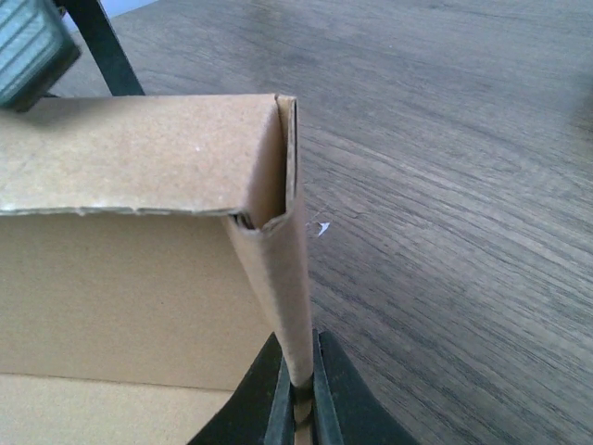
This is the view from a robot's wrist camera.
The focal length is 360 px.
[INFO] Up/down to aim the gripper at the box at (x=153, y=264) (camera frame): up
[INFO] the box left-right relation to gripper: left
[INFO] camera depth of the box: 92mm
